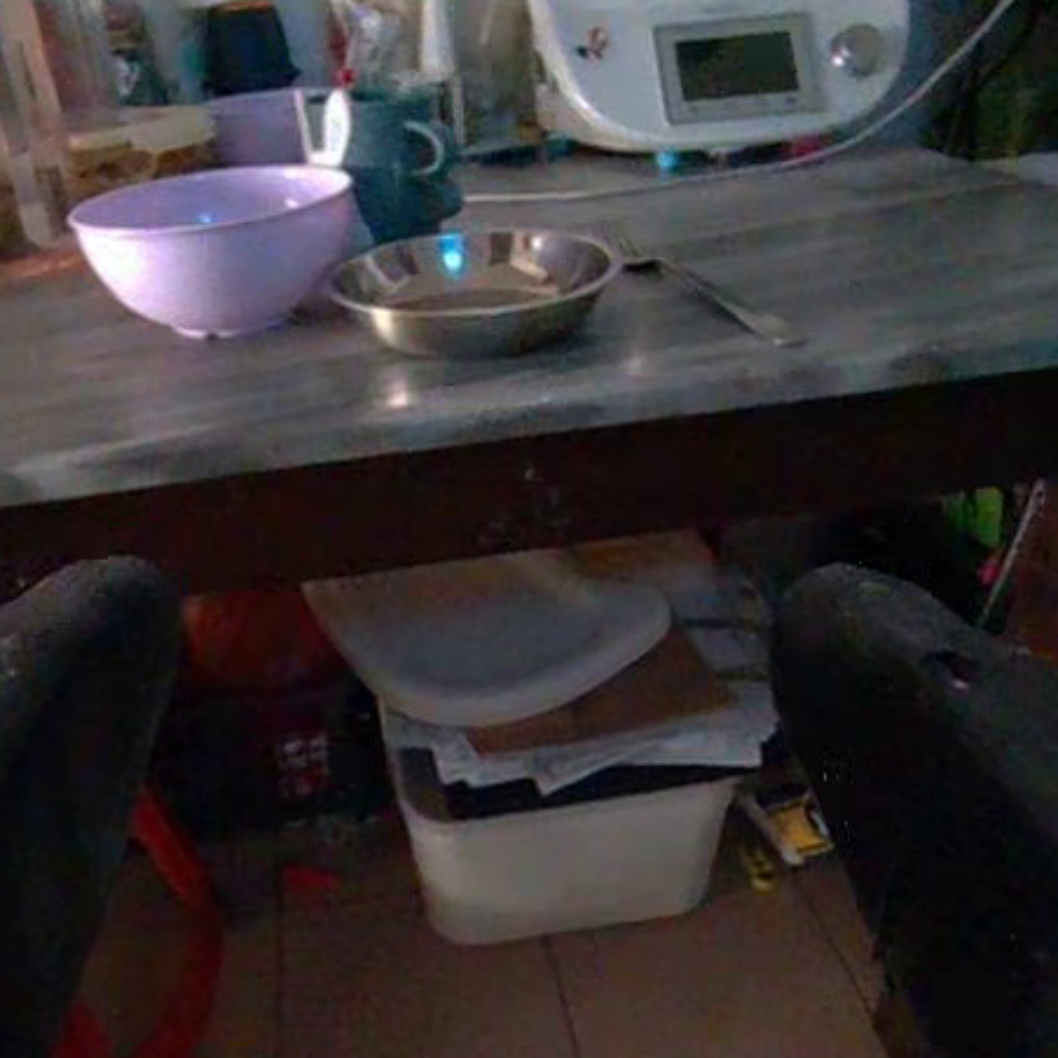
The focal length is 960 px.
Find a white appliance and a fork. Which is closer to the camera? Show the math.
White appliance: at (644, 73), depth ~ 69.8 cm
Fork: at (768, 326), depth ~ 40.8 cm
Depths: 40.8 < 69.8
Closer to the camera: fork
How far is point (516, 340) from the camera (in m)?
0.409
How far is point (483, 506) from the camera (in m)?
0.403
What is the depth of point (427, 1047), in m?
0.885
